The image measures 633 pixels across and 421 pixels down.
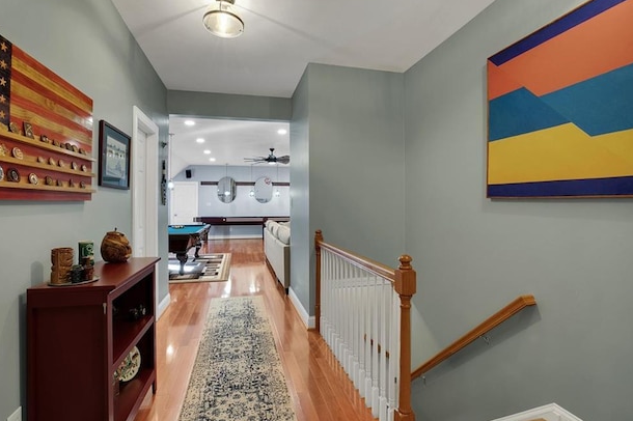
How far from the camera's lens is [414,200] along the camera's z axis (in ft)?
10.6

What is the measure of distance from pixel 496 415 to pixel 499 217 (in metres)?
1.39

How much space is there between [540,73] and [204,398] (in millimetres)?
2987

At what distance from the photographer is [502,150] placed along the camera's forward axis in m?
2.12

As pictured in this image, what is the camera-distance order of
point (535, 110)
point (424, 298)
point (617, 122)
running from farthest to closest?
point (424, 298)
point (535, 110)
point (617, 122)

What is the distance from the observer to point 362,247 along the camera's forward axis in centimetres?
328

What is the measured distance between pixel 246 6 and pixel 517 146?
7.06 feet

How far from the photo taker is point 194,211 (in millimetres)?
10344

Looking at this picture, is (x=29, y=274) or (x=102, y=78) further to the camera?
(x=102, y=78)

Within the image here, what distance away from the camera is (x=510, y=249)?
2090mm

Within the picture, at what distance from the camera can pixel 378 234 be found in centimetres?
332

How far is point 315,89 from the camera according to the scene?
123 inches

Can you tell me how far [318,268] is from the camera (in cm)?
309

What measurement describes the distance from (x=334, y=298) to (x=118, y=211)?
1888 mm

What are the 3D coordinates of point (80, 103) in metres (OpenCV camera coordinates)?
(-1.31, -0.60, 1.62)

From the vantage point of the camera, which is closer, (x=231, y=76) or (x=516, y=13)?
(x=516, y=13)

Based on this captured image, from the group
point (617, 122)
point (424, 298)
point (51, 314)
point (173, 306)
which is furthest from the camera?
point (173, 306)

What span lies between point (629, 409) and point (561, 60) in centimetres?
182

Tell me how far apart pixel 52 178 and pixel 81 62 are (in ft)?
2.58

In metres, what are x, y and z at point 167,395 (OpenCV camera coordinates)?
(-1.02, 1.26, 1.99)

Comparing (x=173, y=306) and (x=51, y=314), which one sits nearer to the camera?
(x=51, y=314)

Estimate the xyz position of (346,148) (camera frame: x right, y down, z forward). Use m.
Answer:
(0.32, -0.67, 3.22)

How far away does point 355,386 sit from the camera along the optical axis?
211 cm
